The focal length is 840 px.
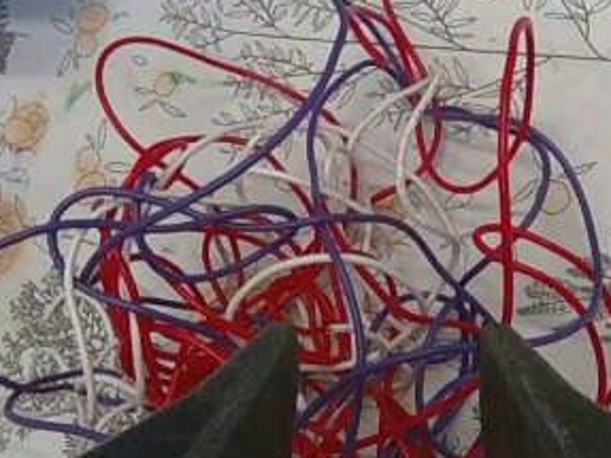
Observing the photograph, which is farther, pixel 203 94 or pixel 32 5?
pixel 32 5

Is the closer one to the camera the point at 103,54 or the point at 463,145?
the point at 463,145

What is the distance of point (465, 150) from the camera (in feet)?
0.743

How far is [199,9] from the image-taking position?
277 millimetres

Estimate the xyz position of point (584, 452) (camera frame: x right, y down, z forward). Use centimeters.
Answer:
(3.0, 2.4, 8.6)

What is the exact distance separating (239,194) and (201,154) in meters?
0.024

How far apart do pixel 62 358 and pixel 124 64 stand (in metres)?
0.098

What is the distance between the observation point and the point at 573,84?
216mm

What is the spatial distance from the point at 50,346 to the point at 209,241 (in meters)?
0.073

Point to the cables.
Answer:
(331, 250)

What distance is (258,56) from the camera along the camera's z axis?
0.263m

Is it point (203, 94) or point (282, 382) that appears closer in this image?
point (282, 382)

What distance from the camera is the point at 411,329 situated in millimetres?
217

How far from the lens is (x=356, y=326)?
0.621 ft

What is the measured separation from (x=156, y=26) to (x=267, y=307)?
0.356ft

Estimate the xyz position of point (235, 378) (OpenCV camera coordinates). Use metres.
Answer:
(-0.009, 0.020, 0.116)

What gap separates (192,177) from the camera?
0.866 feet

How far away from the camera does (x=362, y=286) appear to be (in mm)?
230
